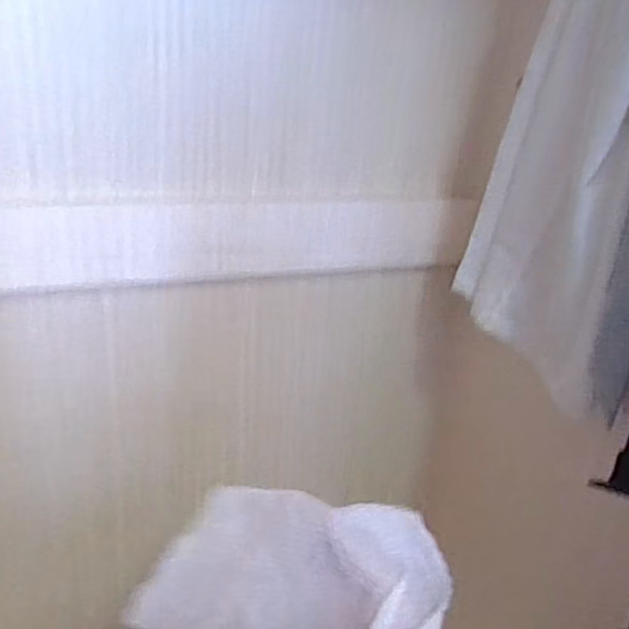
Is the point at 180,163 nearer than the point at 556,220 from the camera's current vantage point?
No

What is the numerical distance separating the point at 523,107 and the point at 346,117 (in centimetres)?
18.9

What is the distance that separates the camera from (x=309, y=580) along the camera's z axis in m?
0.41

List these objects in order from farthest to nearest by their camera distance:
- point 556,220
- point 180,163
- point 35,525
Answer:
point 35,525 > point 180,163 > point 556,220

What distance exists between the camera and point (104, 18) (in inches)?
21.80

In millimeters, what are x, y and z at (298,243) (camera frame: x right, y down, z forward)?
(-16, -80, 701)

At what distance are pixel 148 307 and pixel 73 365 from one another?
95 mm

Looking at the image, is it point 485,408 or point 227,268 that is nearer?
point 227,268

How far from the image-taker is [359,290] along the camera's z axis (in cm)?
75.8

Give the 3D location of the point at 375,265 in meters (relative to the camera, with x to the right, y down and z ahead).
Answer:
(0.074, -0.059, 0.749)

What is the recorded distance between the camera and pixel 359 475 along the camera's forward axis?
882mm

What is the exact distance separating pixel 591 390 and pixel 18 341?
545 mm

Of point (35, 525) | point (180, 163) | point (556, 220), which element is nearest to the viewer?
point (556, 220)

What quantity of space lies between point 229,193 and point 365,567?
397 mm

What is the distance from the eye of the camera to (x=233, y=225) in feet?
2.18

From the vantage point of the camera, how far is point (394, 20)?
2.083ft

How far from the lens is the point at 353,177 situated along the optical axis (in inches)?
27.40

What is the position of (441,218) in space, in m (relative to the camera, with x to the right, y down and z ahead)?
(0.153, -0.116, 0.742)

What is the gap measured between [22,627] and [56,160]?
54.6cm

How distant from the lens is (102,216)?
619mm

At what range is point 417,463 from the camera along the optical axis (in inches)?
35.54

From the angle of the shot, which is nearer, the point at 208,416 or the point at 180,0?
the point at 180,0

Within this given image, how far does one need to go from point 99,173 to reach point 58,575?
47.6 cm
